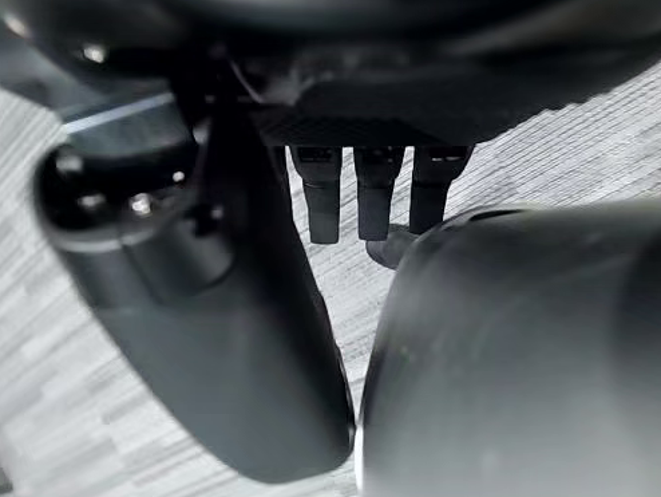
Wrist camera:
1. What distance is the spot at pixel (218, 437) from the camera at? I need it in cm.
8.2 centimeters
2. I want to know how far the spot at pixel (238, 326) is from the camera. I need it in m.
0.062 meters
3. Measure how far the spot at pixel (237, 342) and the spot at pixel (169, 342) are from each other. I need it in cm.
1.0 centimeters
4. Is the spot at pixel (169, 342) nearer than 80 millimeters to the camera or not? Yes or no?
Yes
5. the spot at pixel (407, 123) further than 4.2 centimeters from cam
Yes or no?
Yes
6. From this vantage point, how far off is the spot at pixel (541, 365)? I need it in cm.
5.4 centimeters
